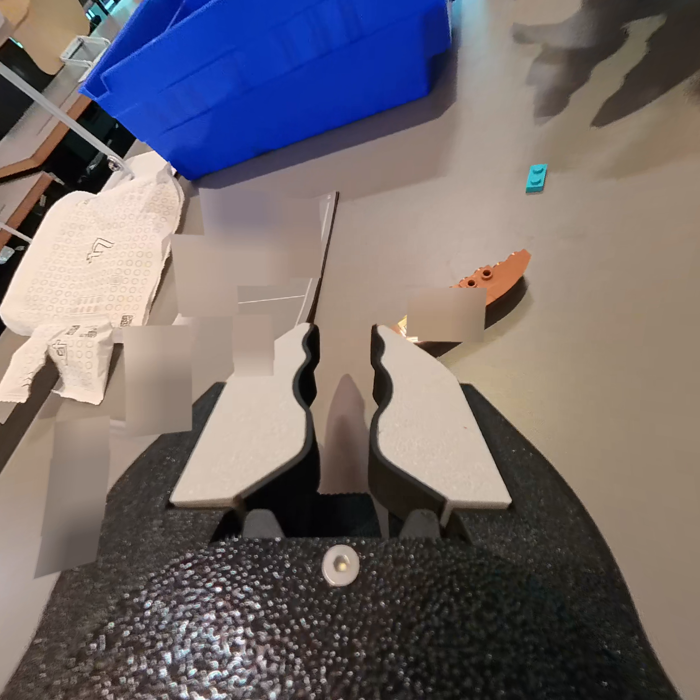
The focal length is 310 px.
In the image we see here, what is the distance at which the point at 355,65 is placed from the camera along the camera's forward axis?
22.5cm

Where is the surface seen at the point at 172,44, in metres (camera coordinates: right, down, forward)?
(-0.126, -0.216, 0.220)

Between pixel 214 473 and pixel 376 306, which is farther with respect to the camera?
pixel 376 306

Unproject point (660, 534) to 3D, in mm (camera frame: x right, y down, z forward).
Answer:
(103, 61, 102)

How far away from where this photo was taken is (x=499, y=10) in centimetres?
24.9

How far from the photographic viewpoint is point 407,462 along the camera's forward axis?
69mm

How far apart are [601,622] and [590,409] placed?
0.097m

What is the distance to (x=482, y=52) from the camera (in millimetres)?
238

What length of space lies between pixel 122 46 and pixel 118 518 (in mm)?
431

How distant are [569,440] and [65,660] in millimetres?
149

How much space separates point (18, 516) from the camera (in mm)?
230

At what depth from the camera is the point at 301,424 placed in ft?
0.256

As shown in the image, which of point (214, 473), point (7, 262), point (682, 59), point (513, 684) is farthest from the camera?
point (7, 262)

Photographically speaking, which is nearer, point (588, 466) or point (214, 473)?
point (214, 473)

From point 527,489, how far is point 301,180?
10.79 inches

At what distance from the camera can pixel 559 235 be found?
0.515 feet

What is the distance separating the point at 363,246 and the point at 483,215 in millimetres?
73

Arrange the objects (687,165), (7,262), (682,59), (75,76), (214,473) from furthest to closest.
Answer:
(75,76), (7,262), (682,59), (687,165), (214,473)

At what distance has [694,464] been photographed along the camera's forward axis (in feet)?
0.348

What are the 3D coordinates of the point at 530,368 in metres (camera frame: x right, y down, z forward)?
(0.080, 0.008, 0.137)

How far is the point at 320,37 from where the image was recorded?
0.210 metres

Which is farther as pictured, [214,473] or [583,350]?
[583,350]

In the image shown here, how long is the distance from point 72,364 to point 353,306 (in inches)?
9.65
